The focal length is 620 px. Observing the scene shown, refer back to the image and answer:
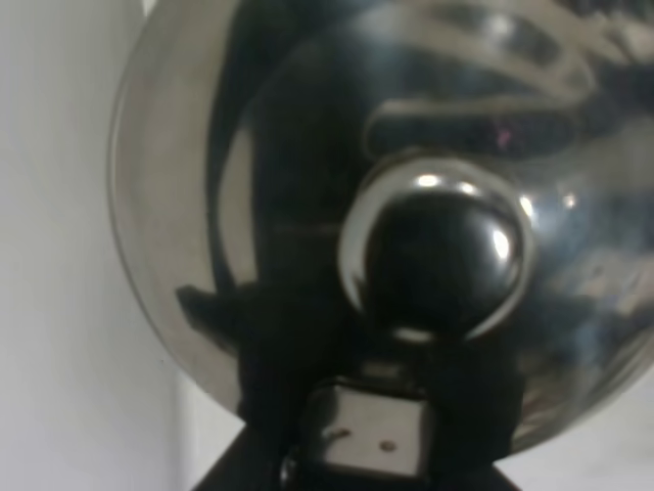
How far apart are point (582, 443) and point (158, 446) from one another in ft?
0.76

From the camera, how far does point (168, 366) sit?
13.10 inches

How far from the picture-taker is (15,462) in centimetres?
30.1

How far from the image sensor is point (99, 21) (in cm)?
26.9

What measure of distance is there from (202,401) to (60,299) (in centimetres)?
8.7

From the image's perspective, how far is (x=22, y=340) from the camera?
0.29m

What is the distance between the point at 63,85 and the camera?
275mm

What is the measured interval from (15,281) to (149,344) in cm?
7.5

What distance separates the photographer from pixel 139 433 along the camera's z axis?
0.35m

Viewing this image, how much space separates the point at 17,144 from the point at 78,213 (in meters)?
0.04

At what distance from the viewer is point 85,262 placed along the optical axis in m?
0.30

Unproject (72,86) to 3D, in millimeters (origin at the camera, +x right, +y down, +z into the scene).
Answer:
(-115, -72, 276)

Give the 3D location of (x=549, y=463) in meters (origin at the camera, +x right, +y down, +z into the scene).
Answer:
(0.079, 0.078, 0.228)

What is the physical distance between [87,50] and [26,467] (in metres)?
0.20

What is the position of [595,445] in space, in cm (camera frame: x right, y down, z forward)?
(9.1, 6.8, 21.7)

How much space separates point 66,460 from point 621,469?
26.7cm

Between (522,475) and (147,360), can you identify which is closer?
(522,475)

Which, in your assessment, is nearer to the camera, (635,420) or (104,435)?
(635,420)

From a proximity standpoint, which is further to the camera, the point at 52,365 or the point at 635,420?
the point at 52,365

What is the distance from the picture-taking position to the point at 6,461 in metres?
0.30

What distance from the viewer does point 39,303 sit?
0.969 ft
